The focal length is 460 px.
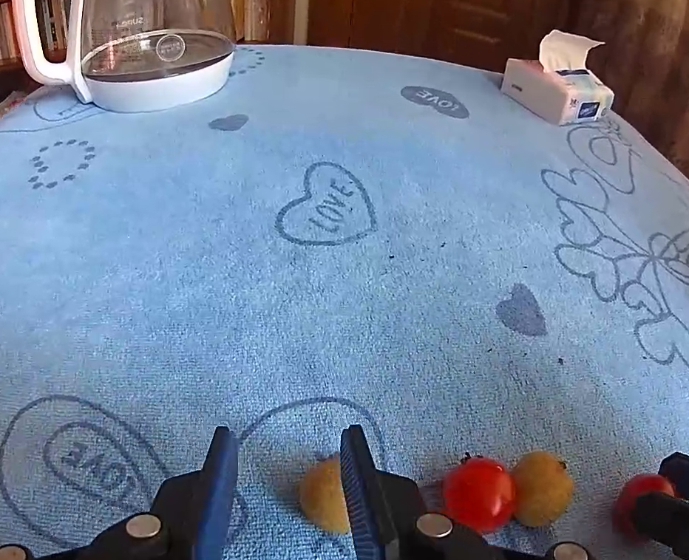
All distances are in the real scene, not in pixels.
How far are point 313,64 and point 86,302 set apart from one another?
1.234ft

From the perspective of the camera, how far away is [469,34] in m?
1.234

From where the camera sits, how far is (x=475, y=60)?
1286 mm

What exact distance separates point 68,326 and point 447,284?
0.619ft

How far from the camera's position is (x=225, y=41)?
0.369 m

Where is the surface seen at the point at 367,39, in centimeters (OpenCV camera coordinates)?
(8.9, -75.3, 128.4)

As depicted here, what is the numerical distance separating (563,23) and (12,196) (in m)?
1.491

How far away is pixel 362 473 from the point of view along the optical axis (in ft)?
0.313

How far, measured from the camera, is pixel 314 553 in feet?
0.424

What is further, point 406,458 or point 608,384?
point 608,384

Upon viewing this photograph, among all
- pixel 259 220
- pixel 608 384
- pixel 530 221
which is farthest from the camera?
pixel 530 221

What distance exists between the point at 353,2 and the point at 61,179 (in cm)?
125.6

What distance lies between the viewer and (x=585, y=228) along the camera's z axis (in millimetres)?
302

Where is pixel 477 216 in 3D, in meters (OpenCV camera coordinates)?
(0.087, -0.042, 0.287)

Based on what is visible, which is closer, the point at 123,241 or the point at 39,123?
the point at 123,241

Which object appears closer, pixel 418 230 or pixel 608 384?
pixel 608 384

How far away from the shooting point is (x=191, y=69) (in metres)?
0.343

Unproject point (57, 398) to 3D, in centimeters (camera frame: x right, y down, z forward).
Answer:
(-11.5, 4.6, 15.2)

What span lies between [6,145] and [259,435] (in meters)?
0.310

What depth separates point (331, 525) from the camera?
132 mm

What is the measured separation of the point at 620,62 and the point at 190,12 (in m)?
1.022

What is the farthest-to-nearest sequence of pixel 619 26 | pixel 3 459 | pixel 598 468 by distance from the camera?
1. pixel 619 26
2. pixel 598 468
3. pixel 3 459

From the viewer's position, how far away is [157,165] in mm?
278
